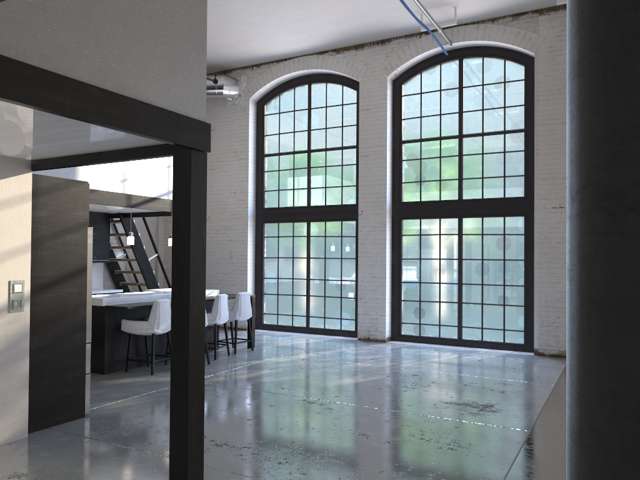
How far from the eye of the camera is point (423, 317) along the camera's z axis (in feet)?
32.3

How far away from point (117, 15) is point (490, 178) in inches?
292

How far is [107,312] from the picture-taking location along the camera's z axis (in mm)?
7005

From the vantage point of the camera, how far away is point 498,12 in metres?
8.84

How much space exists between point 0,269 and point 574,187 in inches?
169

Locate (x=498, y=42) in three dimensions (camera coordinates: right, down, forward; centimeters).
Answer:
(289, -334, 898)

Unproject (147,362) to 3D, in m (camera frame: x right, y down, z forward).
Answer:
(-2.18, 1.44, 7.00)

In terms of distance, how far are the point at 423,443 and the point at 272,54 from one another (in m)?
8.41

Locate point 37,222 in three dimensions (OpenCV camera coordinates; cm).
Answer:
(-240, -22, 472)

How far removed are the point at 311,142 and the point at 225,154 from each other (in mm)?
1913

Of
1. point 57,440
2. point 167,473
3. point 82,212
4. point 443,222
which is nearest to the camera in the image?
point 167,473

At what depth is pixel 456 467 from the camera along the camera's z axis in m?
3.97

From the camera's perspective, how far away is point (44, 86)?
2665 millimetres

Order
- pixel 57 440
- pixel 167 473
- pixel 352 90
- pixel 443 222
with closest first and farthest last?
pixel 167 473, pixel 57 440, pixel 443 222, pixel 352 90

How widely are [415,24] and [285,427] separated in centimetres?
719

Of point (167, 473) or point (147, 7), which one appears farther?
point (167, 473)

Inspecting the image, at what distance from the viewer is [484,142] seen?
369 inches

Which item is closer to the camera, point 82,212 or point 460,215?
point 82,212

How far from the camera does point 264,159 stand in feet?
37.7

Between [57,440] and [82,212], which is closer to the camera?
[57,440]

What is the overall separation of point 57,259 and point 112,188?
3.11 metres

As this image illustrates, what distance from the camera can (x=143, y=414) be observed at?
5232 millimetres

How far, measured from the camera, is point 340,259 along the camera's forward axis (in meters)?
10.6
